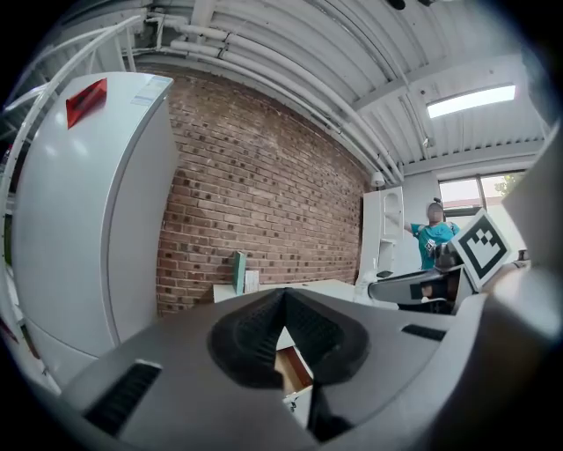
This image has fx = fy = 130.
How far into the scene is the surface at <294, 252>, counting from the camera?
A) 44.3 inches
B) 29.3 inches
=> A
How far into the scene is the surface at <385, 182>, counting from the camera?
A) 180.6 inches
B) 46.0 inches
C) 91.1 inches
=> C
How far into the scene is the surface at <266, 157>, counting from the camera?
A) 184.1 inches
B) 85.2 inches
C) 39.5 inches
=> C
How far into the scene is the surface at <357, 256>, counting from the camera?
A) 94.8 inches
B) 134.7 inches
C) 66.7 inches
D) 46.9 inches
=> C
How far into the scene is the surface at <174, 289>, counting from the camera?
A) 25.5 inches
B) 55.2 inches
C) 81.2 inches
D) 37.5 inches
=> A
